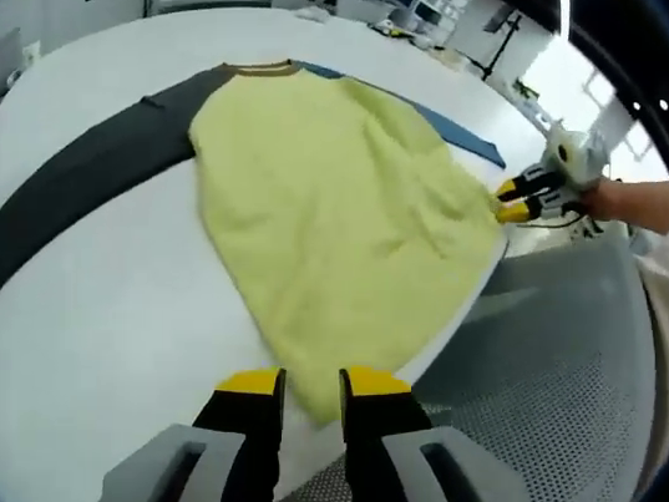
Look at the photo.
Tell me the depth offset from the white worktop at 101,326 to the point at 483,217. Measure in centimetres. Answer: By about 19.1 cm.
The white worktop at 101,326 to the point at 451,363, how far (centimetres)? Answer: It's about 24.9 cm.
Checking: how far is the point at 419,204 from my camera right now (centimetres)? Answer: I'd say 26.3 cm.
Any idea how far the point at 471,181 is from the point at 222,36 (centimetres)? Answer: I'd say 58.0 cm.
Is the point at 449,325 nearer than 9 cm to the camera or not? Answer: no
Give me the range from the camera to the point at 222,36. Measure in centimetres. Answer: Maybe 40.0 cm.
Estimate the real-world distance between the point at 483,217 and the point at 202,171. Measure in centimetres. Answer: Around 32.4 cm.
Length of the straight line joining the point at 419,204 and the point at 449,325 (centimetres)? Answer: The distance is about 12.7 cm.
